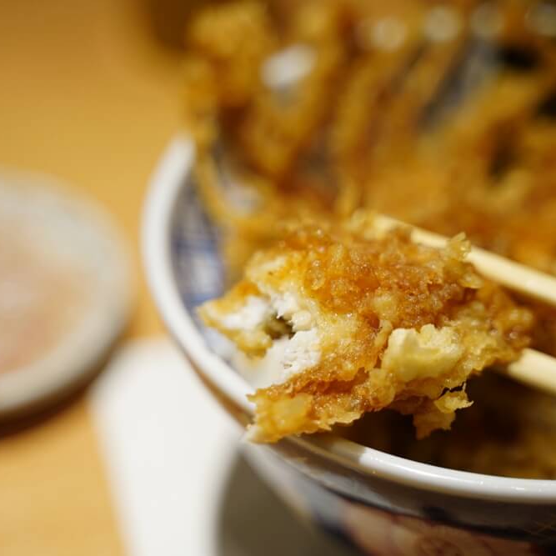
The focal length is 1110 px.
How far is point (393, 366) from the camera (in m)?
0.164
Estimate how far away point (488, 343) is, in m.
0.177
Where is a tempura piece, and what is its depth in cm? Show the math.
Location: (364, 329)
Edge pixels: (209, 324), (529, 327)
Apparent size = sqrt((529 - 209)^2 + (327 - 324)^2) = 320 px
True size: about 5.0 cm
Depth = focal length * true size / apparent size = 1110 * 5.0 / 320 = 17.3 cm
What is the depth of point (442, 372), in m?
0.167
